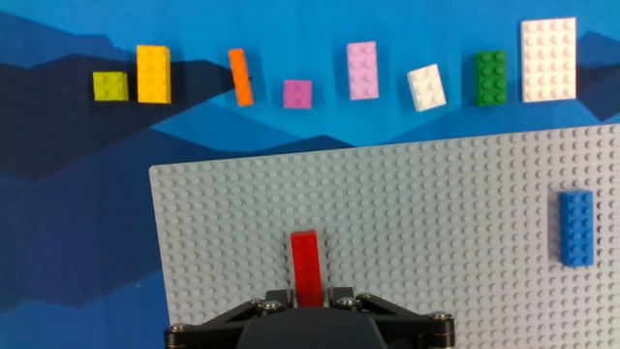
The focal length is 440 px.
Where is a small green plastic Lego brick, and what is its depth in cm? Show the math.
Location: (489, 61)
Edge pixels: (489, 52), (491, 105)
Size in the image = √((491 − 489)² + (105 − 52)²) = 53 px
Actual size ≈ 3.1 cm
Distance from the camera = focal length × actual size ÷ size in the image = 440 × 3.1 ÷ 53 = 25.7 cm
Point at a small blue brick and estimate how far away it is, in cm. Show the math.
Location: (575, 200)
Edge pixels: (575, 191), (577, 265)
Size in the image = √((577 − 575)² + (265 − 191)²) = 74 px
Actual size ≈ 4.7 cm
Distance from the camera = focal length × actual size ÷ size in the image = 440 × 4.7 ÷ 74 = 27.9 cm
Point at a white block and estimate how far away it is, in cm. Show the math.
Location: (547, 34)
Edge pixels: (522, 60), (576, 59)
Size in the image = √((576 − 522)² + (60 − 59)²) = 54 px
Actual size ≈ 3.3 cm
Distance from the camera = focal length × actual size ÷ size in the image = 440 × 3.3 ÷ 54 = 26.9 cm
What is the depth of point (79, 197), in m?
0.275
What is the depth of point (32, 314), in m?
0.285
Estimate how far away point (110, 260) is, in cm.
28.1
